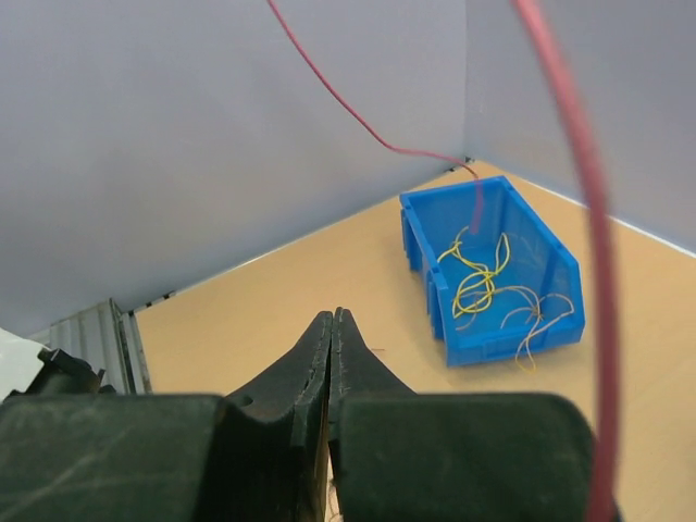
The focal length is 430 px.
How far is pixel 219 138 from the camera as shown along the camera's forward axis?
0.647 meters

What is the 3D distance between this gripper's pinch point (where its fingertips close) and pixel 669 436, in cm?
42.7

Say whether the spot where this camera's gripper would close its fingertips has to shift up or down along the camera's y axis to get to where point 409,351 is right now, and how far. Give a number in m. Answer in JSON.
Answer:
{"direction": "down", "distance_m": 0.089}

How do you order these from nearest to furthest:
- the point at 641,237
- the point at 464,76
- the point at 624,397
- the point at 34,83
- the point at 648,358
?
1. the point at 624,397
2. the point at 648,358
3. the point at 34,83
4. the point at 641,237
5. the point at 464,76

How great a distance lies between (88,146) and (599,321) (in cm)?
68.8

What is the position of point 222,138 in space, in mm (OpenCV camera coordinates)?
(-194, -190, 650)

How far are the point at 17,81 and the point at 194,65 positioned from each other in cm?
20.3

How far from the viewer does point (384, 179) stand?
844 mm

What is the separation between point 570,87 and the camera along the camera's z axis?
2.052ft

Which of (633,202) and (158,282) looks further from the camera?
(158,282)

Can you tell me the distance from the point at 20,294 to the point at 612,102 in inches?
35.15

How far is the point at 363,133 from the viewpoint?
0.767 meters

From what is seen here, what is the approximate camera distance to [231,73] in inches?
24.03

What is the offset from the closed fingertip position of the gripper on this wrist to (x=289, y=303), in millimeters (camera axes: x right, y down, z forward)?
(-83, 39, 477)

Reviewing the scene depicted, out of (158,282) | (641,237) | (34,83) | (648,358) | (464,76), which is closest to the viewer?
(648,358)

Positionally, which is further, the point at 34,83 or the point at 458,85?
the point at 458,85

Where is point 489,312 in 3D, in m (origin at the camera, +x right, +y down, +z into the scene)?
(0.179, 0.062, 0.549)

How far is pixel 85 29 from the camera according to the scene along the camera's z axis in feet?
1.663

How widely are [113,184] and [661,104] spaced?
744mm

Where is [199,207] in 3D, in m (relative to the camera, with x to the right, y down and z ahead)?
(-0.241, -0.091, 0.686)

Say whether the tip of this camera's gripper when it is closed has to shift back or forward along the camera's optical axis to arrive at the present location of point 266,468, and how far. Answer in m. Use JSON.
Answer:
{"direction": "back", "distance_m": 0.102}

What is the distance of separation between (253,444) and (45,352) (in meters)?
0.447

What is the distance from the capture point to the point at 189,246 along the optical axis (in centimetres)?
71.1

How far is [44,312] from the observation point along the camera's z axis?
64.9 cm

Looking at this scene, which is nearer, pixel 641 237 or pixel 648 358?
pixel 648 358

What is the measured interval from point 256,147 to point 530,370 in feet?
1.667

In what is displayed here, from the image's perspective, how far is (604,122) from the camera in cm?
62.0
